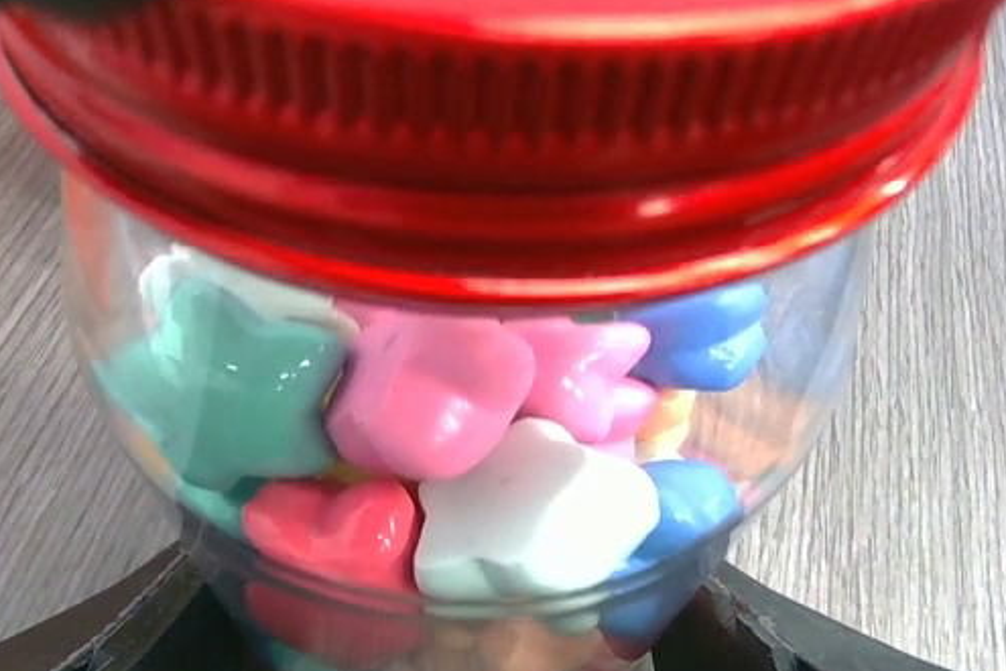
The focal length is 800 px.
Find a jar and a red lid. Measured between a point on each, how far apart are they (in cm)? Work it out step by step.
Jar: pixel (464, 269), depth ≈ 5.2 cm
Red lid: pixel (452, 127), depth ≈ 4.4 cm
Difference in the image plane ≈ 0.6 cm
Depth difference = 5.2 − 4.4 = 0.8 cm
Distance = √(difference in the image plane² + depth difference²) = √(0.6² + 0.8²) = 1.0 cm
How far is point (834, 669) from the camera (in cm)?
8.0
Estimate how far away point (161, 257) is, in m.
0.070
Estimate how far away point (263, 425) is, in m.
0.074
